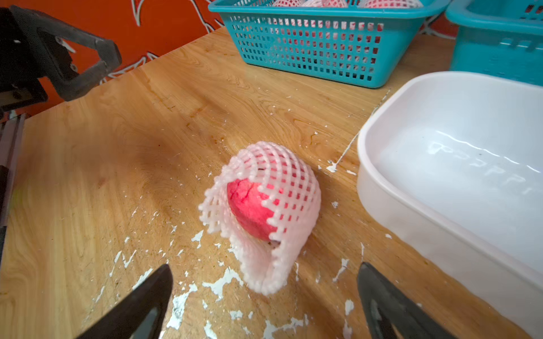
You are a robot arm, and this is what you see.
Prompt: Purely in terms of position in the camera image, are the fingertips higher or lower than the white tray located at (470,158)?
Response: Lower.

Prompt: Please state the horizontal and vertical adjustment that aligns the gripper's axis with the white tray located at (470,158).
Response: Right 21.0 centimetres, up 0.6 centimetres.

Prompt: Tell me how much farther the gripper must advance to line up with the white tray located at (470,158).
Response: Approximately 11.7 centimetres.

